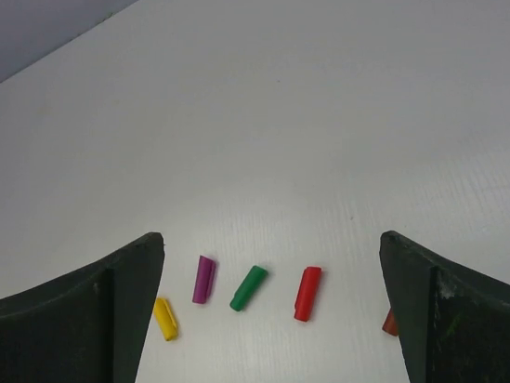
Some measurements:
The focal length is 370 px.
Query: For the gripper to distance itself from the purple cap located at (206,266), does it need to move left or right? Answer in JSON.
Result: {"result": "right"}
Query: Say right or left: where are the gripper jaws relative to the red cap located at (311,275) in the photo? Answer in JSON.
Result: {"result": "left"}
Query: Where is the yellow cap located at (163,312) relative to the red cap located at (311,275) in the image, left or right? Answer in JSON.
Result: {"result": "left"}
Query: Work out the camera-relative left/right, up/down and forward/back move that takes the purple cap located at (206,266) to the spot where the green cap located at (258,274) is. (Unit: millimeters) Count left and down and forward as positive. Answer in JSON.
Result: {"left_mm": -47, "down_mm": 2, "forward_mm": -26}
